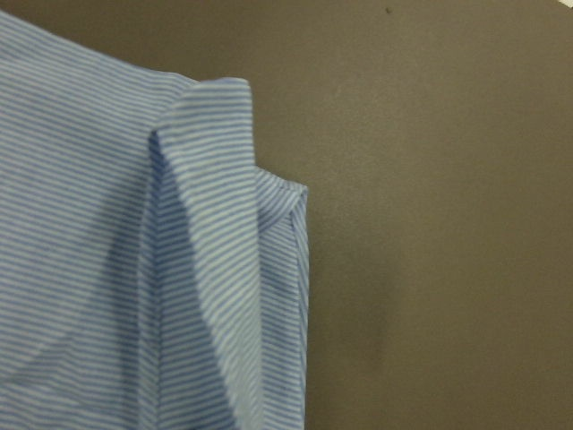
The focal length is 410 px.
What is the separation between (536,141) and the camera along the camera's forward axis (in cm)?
24.7

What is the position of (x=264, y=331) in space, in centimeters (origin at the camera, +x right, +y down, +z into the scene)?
(-1.0, 5.0, 17.6)

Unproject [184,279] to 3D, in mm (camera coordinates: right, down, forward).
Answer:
(-35, 22, 141)

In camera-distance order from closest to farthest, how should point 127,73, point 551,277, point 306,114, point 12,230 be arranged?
1. point 12,230
2. point 127,73
3. point 306,114
4. point 551,277

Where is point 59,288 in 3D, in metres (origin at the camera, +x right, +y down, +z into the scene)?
(-0.085, 0.028, 0.153)

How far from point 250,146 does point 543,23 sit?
23.9 centimetres

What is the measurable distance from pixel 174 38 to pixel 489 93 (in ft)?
0.59

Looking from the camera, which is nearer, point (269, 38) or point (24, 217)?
point (24, 217)

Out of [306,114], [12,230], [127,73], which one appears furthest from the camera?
[306,114]

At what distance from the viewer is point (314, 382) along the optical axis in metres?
0.18

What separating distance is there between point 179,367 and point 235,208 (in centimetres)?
5.8

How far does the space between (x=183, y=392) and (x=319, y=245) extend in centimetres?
8.5

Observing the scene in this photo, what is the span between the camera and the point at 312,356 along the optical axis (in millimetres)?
182

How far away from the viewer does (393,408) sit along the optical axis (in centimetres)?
18.7

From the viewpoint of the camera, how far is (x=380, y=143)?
21.6 centimetres

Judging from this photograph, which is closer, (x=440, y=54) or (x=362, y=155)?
(x=362, y=155)

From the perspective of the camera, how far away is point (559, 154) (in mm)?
249

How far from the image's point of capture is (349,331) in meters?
0.19

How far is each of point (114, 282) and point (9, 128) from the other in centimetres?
7.1

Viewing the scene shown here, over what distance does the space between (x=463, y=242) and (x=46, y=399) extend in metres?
0.20

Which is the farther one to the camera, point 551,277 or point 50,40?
point 551,277

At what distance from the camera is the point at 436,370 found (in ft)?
0.65

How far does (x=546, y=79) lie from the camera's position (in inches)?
10.27
